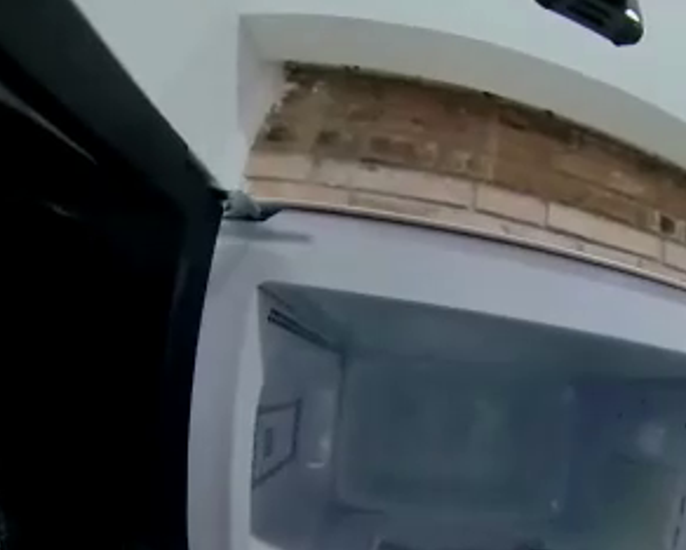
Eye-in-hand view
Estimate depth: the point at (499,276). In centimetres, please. 13.0 cm
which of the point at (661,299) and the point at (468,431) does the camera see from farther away the point at (468,431)
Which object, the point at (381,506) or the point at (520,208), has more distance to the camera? the point at (520,208)
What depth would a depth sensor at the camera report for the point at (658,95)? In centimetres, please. 40.2 cm
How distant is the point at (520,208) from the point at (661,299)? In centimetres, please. 45.5 cm
